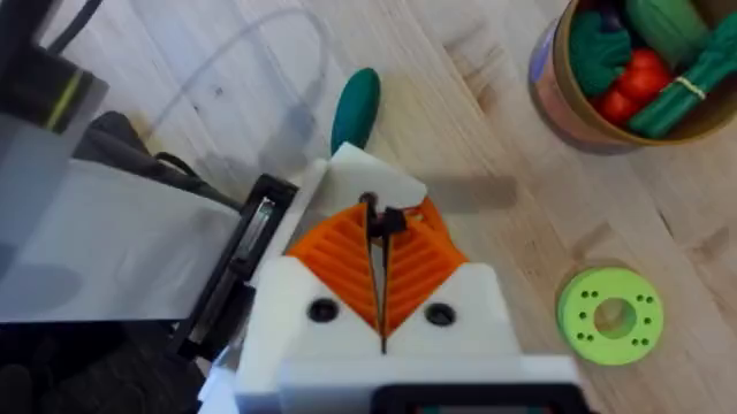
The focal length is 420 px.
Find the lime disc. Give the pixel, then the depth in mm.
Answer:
[609,313], 392 mm

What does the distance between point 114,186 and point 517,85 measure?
1.131 ft

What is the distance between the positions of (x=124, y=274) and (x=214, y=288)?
47 mm

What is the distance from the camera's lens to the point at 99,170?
14.0 centimetres

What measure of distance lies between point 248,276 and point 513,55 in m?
0.31

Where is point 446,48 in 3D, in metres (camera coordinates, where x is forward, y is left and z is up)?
(0.389, -0.067, 0.140)

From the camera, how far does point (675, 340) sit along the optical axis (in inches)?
15.49

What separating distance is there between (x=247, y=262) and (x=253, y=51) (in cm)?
26.2

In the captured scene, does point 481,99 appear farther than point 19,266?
Yes

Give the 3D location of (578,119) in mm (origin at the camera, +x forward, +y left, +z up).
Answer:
(317, -154, 62)

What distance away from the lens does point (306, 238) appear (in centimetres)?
17.1

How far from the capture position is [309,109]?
394 mm

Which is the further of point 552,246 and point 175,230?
point 552,246

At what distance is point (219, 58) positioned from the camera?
1.295 feet

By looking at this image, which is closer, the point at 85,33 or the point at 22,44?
the point at 22,44

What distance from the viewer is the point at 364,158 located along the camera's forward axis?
0.723 feet

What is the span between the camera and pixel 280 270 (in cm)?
15.6

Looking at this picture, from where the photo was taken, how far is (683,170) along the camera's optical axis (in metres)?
0.39

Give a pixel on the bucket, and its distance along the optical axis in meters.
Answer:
(553,93), 0.331 meters
